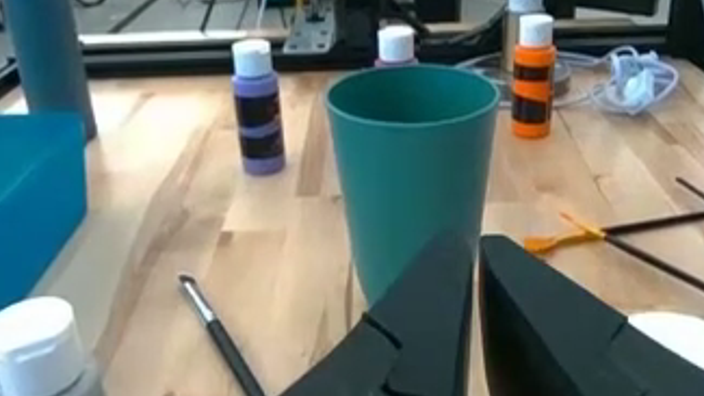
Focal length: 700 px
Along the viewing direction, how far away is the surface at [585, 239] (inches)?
17.4

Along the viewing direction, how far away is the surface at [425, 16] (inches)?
41.3

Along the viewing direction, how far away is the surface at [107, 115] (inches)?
26.0

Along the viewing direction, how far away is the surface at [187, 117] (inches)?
25.4

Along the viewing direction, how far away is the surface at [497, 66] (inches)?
29.7

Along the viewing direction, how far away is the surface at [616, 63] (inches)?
25.1

